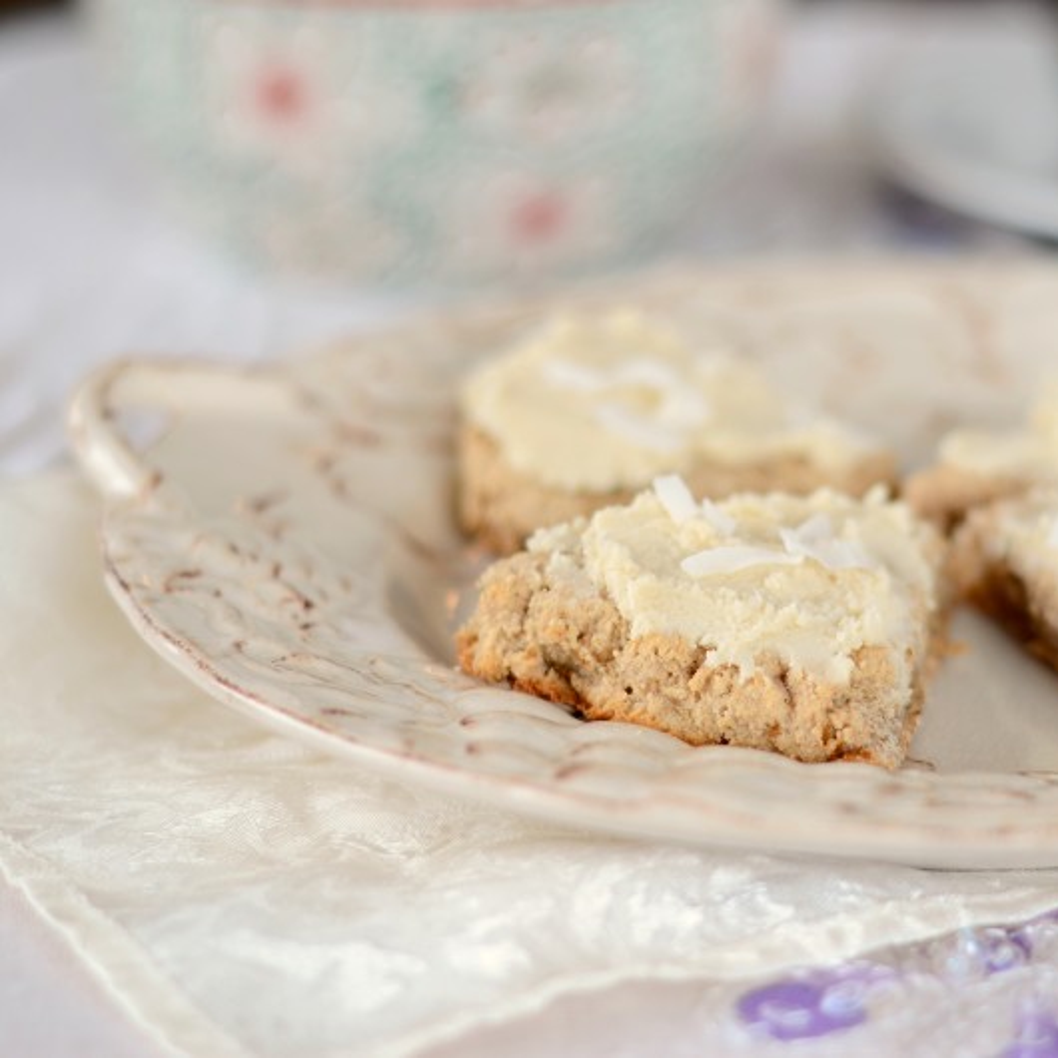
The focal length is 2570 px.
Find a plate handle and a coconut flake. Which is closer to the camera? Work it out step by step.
Plate handle: at (136, 410), depth ≈ 38.8 cm
Coconut flake: at (735, 559), depth ≈ 34.9 cm
Depths: 34.9 < 38.8
Closer: coconut flake
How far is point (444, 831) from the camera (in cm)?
32.8
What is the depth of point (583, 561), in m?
0.357
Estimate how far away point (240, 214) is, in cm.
49.5
